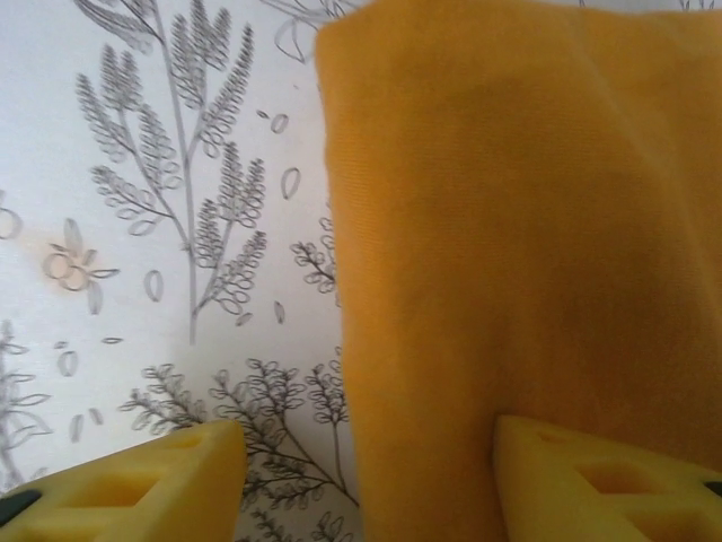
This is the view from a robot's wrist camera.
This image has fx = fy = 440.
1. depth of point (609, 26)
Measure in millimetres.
108
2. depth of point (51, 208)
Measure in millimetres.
88
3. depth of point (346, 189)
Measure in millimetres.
92
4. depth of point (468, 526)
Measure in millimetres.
96
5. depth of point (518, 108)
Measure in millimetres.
92
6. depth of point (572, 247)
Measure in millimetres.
97
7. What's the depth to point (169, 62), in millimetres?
91
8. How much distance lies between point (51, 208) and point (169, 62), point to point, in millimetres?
38
